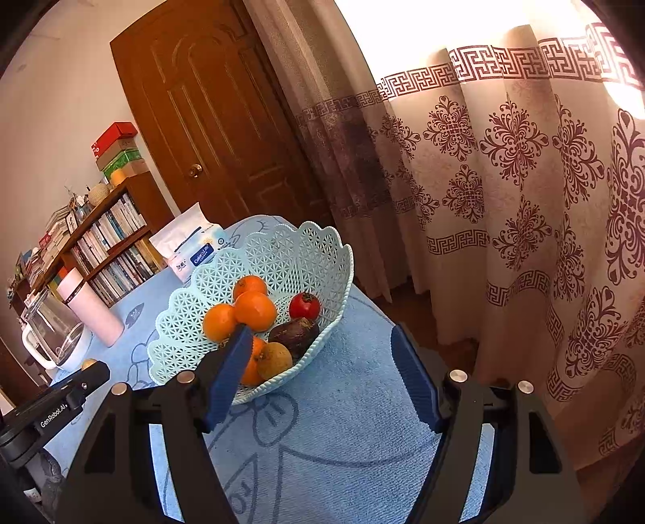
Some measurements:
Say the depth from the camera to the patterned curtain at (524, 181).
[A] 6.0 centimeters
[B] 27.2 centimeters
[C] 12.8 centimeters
B
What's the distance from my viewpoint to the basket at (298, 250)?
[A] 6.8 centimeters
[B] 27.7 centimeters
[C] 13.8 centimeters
B
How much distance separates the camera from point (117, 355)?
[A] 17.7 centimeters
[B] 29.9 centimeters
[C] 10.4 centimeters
B
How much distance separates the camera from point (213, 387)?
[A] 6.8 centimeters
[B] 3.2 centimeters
A
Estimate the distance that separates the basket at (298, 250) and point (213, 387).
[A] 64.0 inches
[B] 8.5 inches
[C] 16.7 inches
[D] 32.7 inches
B
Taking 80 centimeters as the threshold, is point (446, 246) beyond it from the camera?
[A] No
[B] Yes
A
